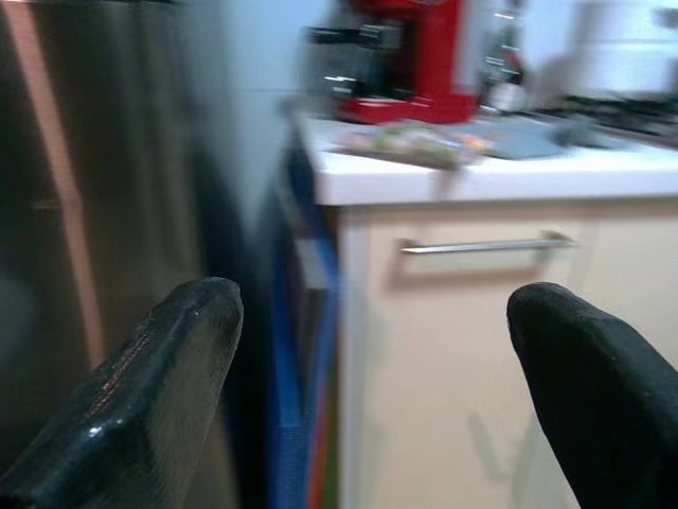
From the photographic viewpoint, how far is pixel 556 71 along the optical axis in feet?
3.265

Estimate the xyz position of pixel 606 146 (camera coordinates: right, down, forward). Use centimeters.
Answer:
(38.5, -15.5, 61.5)

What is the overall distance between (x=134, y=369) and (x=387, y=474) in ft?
2.283

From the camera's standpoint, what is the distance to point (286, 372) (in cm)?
46.8

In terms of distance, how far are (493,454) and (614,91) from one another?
2.330 ft

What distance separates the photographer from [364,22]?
807 millimetres

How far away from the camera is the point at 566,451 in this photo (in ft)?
0.261

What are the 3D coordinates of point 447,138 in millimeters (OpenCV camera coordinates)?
(120, -129, 477)

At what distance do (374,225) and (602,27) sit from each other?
696 millimetres

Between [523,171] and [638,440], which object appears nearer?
[638,440]

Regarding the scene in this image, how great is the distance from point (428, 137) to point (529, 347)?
1.374ft

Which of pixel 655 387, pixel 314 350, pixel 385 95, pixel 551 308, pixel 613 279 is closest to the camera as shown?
pixel 655 387

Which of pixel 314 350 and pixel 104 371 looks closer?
pixel 104 371

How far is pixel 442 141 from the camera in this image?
0.471 metres

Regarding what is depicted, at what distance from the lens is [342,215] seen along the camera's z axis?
0.470 m

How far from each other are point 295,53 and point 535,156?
58.1 cm

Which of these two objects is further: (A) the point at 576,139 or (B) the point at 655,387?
(A) the point at 576,139

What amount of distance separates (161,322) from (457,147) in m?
0.434

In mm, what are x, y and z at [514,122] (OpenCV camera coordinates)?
(351, -264, 858)

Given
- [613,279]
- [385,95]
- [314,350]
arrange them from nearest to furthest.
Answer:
[314,350]
[613,279]
[385,95]

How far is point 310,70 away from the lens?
91.6 centimetres

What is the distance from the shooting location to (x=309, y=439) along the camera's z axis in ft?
1.501

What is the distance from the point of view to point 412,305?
0.535m
